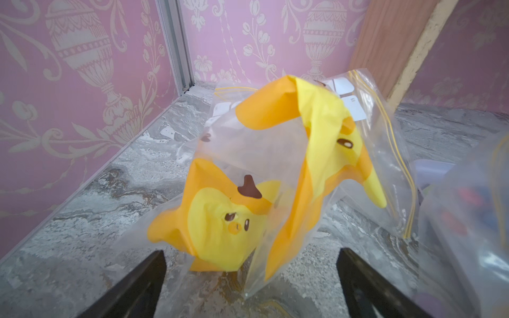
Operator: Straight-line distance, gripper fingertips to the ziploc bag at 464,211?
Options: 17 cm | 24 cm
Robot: 24 cm
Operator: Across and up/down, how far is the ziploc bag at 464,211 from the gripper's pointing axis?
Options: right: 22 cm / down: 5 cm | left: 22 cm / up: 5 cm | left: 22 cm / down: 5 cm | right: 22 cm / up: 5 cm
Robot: right: 22 cm / down: 5 cm
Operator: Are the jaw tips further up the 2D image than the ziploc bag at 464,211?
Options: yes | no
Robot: no
